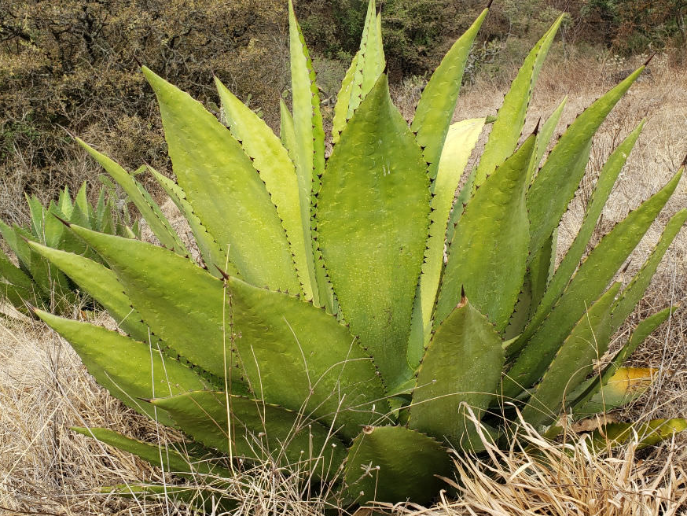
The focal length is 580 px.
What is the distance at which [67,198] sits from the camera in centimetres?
306

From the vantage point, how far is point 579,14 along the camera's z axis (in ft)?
58.4

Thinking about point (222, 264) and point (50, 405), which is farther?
point (50, 405)

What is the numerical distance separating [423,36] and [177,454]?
21.6m

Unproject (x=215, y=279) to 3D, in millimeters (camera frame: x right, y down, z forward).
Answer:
(-161, 27, 734)

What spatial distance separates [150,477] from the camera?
3.63ft

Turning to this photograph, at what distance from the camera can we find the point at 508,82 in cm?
1076

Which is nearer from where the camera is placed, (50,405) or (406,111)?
(50,405)

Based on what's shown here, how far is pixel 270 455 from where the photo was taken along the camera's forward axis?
2.86 ft

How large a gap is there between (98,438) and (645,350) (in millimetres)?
1236

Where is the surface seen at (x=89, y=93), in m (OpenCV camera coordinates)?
(-4.04, -2.61, 9.27)

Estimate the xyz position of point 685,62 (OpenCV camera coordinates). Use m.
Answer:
(6.25, -3.58, 10.30)

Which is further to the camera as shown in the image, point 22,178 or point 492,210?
point 22,178

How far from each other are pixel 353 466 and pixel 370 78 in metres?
0.64

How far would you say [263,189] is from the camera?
940 mm

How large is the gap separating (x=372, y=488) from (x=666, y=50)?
44.2 ft

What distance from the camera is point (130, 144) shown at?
8635 mm

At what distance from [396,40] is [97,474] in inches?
805

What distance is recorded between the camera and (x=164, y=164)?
8.82 metres

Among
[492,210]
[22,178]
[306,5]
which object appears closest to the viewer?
[492,210]

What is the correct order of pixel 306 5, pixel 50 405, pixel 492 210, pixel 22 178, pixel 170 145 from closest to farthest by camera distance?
pixel 492 210 → pixel 170 145 → pixel 50 405 → pixel 22 178 → pixel 306 5

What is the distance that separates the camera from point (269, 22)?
462 inches

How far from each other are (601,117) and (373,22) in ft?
1.42
